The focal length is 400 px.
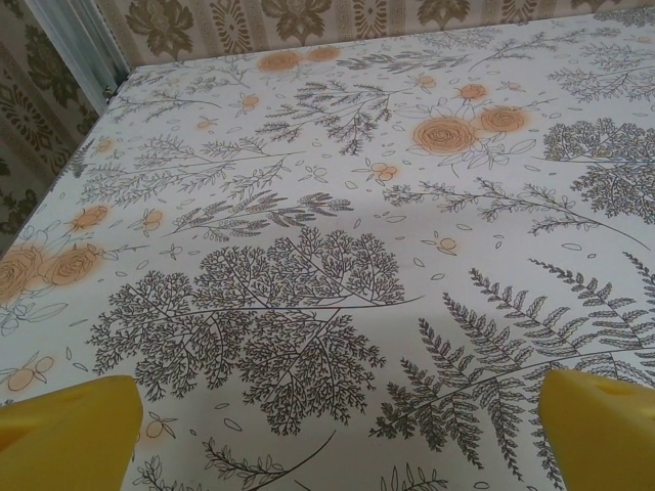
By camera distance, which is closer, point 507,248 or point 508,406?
point 508,406

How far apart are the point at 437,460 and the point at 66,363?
0.570 ft

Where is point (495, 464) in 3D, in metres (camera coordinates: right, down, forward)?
(0.059, 0.078, 0.141)

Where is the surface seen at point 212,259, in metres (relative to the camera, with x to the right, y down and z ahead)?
(-0.065, 0.007, 0.220)

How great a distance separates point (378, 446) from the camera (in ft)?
0.49

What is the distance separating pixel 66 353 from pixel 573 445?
213mm

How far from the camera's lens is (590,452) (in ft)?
0.25

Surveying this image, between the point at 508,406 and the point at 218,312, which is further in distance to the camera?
the point at 218,312

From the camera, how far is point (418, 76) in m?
0.32

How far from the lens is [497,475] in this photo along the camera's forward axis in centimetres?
13.9

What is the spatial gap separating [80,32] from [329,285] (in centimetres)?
39.3

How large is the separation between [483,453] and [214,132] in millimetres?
268

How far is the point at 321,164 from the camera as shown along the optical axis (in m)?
0.26

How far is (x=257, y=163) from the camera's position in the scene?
0.886 feet

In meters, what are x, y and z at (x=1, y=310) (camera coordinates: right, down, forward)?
(-0.181, 0.035, 0.216)

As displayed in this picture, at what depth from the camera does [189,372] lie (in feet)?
0.59

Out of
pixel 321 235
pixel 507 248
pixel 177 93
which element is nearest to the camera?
pixel 507 248

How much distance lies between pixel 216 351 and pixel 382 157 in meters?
0.15

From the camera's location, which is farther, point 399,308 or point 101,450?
point 399,308

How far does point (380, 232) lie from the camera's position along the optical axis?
21.7 cm

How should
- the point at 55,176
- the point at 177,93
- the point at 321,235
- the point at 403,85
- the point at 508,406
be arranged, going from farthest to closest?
the point at 55,176 → the point at 177,93 → the point at 403,85 → the point at 321,235 → the point at 508,406

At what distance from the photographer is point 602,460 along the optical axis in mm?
74

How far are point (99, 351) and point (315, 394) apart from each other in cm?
10.9
